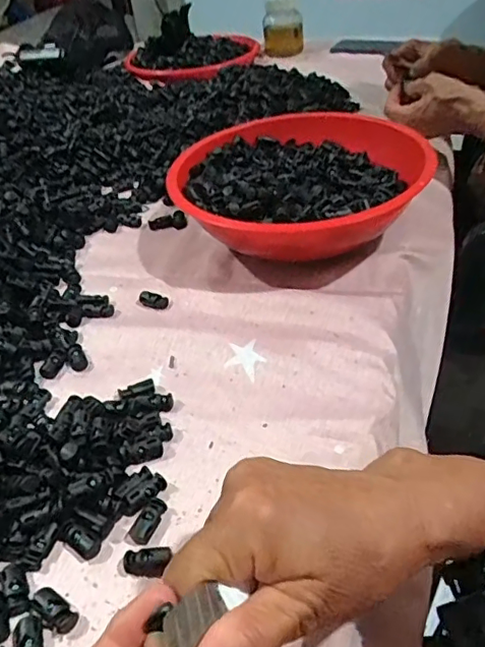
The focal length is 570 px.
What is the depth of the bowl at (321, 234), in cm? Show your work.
Endpoints: (165, 180), (432, 180)
Actual size ≈ 27.0 cm
Size in pixels = 432 - 165 = 267 px
Distance from the camera = focal length × actual size / size in pixels = 570 × 27.0 / 267 = 57.6 cm
